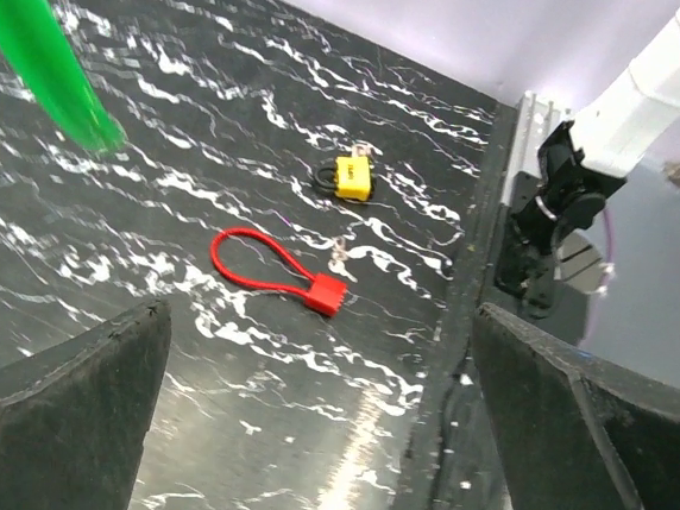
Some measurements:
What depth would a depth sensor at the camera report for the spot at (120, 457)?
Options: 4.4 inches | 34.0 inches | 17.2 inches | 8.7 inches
4.4 inches
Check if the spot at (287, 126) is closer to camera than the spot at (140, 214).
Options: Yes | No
No
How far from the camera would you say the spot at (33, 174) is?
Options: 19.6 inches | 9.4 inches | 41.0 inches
19.6 inches
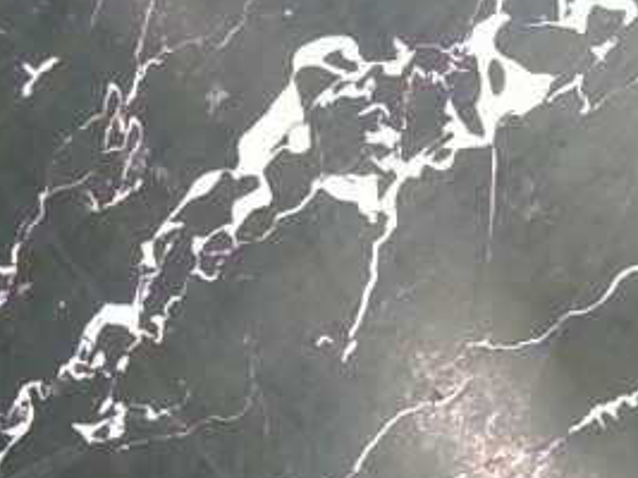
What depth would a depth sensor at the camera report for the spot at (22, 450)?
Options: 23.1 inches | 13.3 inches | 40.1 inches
13.3 inches
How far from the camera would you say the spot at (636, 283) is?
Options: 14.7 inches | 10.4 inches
10.4 inches
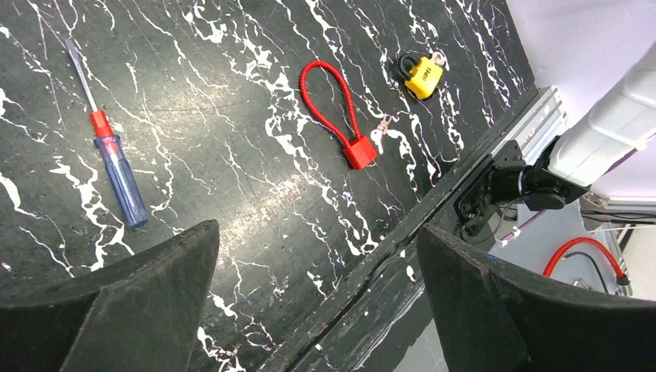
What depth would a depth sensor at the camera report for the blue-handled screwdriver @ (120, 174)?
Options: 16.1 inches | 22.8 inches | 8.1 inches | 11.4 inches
11.4 inches
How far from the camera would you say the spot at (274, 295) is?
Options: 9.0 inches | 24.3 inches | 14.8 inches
14.8 inches
